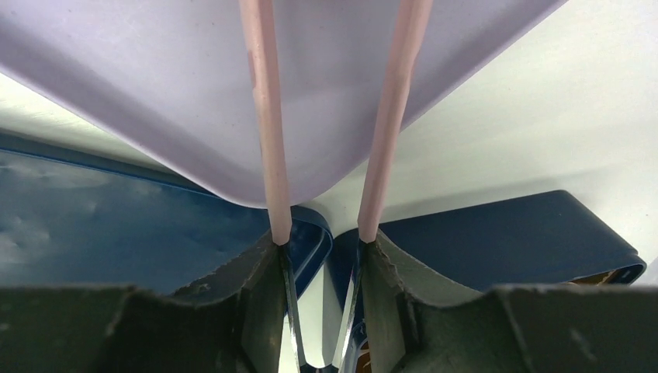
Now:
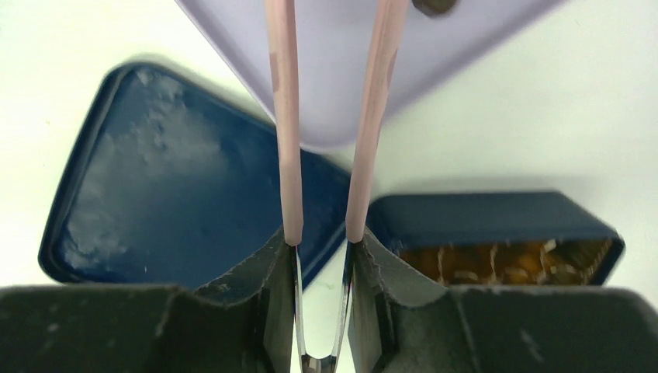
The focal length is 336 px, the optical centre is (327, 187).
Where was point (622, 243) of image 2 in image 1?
[644, 265]
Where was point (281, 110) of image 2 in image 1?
moved
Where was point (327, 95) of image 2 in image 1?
[248, 130]
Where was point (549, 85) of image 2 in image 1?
[575, 71]
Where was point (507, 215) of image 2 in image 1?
[509, 247]
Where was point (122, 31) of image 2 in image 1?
out of view
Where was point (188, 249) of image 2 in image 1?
hidden
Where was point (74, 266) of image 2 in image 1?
out of view
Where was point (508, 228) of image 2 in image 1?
[512, 274]
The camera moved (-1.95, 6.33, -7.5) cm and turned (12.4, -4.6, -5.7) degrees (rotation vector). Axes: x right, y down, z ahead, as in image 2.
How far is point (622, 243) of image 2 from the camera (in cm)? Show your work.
In image 1: (644, 265)
Lens distortion: small
Corrected for the turn = (644, 265) rotated by (-12.4, 4.6, 5.7) degrees = (719, 398)
Shift in y = 398 − 243 = 155 px
Pixels from centre = 398 − 187 = 211 px
Depth = (focal length × move down − pixels from centre × move ahead) / shift = (336 × 6.33 − 211 × (-7.5)) / 155 = (2126.88 − (-1582.5)) / 155 = 3709.38 / 155 = 23.9 cm
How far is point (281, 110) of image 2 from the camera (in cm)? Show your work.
In image 1: it moved, so can't triangulate
Estimated depth ≈ 9.2 cm
